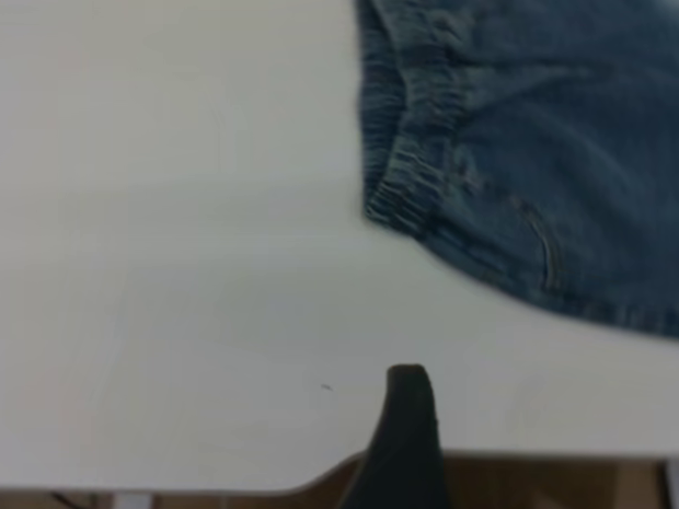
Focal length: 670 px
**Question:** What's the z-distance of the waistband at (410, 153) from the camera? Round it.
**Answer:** 45 centimeters

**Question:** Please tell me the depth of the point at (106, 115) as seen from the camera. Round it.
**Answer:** 48 centimeters

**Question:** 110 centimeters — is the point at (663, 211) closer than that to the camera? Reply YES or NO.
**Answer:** YES

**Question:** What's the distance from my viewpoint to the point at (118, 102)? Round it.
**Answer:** 49 centimeters

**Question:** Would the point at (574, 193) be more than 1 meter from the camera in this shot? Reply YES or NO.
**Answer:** NO

